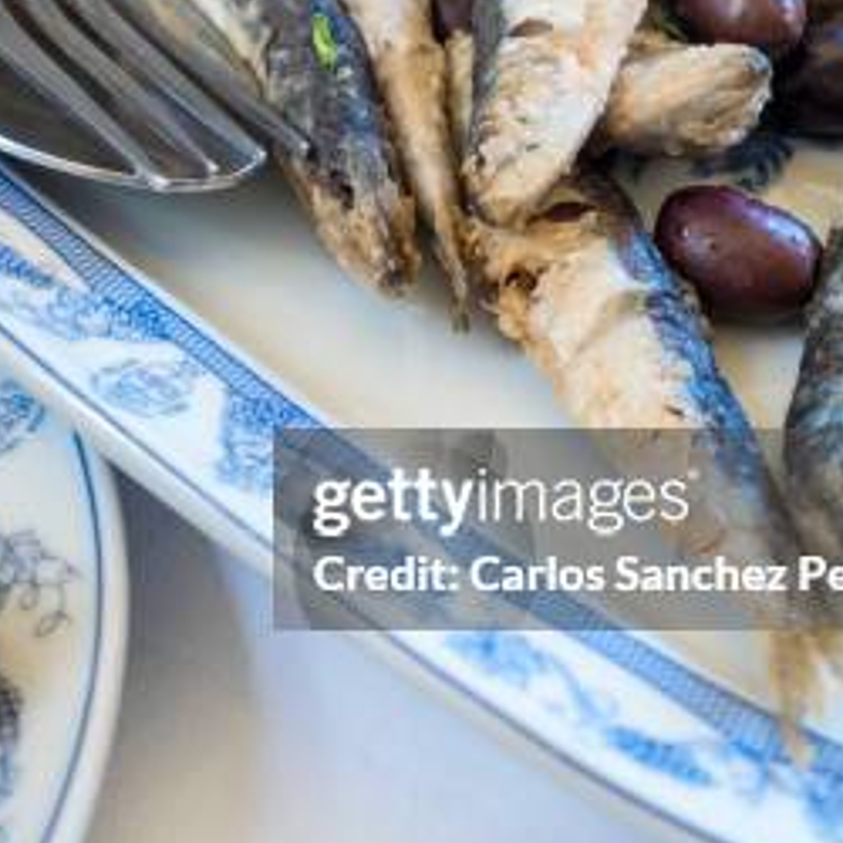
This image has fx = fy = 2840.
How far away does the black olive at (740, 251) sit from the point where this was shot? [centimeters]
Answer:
About 37.8 centimeters from the camera.
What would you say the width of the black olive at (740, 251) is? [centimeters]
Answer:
That'd be about 1.6 centimeters.
